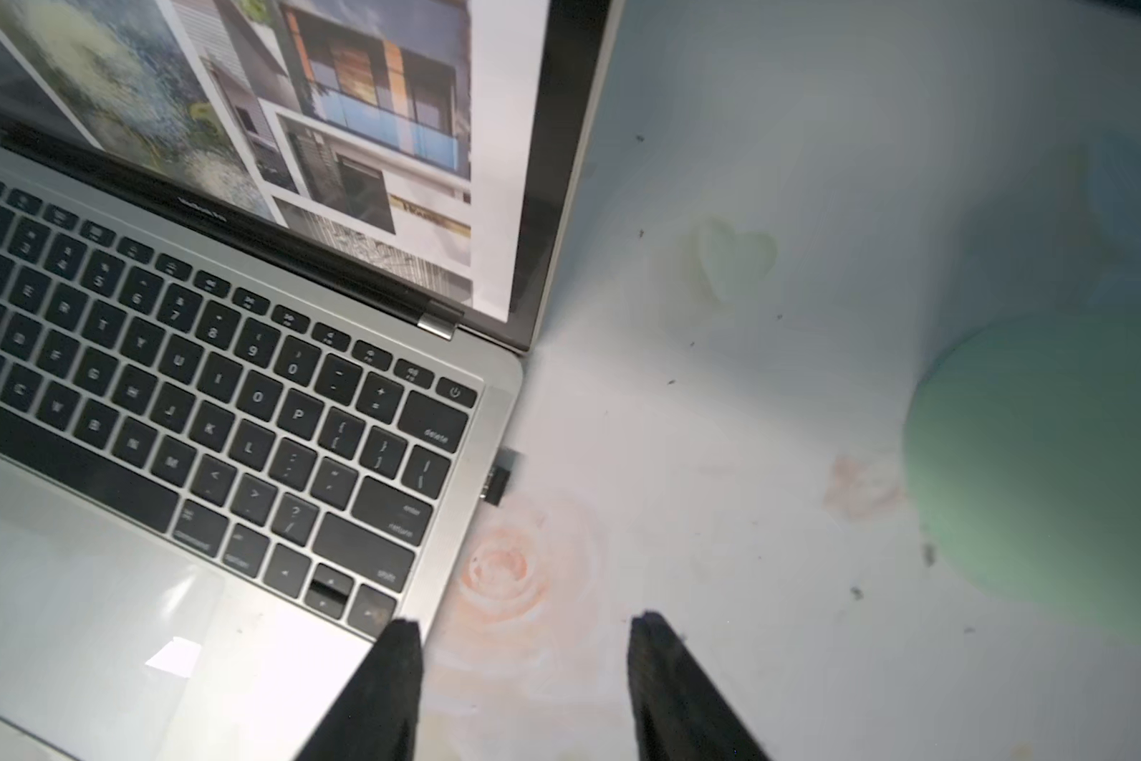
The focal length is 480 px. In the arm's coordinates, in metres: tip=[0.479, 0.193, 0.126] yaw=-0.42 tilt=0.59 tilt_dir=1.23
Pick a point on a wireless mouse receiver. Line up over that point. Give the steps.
Wireless mouse receiver: at (503, 476)
Spot straight below the gripper: (528, 523)
Error right in the image ≈ -0.010 m
Error up in the image ≈ 0.017 m
Image right, in the arm's axes = (cos(yaw), sin(yaw)) = (cos(-0.42), sin(-0.42)) = (0.913, -0.408)
Image up, in the arm's axes = (-sin(yaw), cos(yaw)) = (0.408, 0.913)
Move = error right × image right + error up × image up = -0.010 × (0.913, -0.408) + 0.017 × (0.408, 0.913) = (-0.002, 0.020) m
New position = tip + move = (0.479, 0.193) + (-0.002, 0.020) = (0.477, 0.213) m
Distance to move = √((-0.002)² + 0.020²) = 0.02010 m
Lined up before the move (within 0.02 m)? 0.02010 ≥ 0.02, so no
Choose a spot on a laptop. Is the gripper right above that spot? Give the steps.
Laptop: at (42, 568)
Spot straight below the gripper: (528, 523)
Error right in the image ≈ -0.207 m
Error up in the image ≈ -0.020 m
Image right, in the arm's axes = (cos(yaw), sin(yaw)) = (cos(-0.42), sin(-0.42)) = (0.913, -0.408)
Image up, in the arm's axes = (-sin(yaw), cos(yaw)) = (0.408, 0.913)
Move = error right × image right + error up × image up = -0.207 × (0.913, -0.408) + (-0.020) × (0.408, 0.913) = (-0.197, 0.066) m
New position = tip + move = (0.479, 0.193) + (-0.197, 0.066) = (0.282, 0.259) m
Distance to move = √((-0.197)² + 0.066²) = 0.208 m
Lined up (within 0.02 m)? 0.208 ≥ 0.02, so no
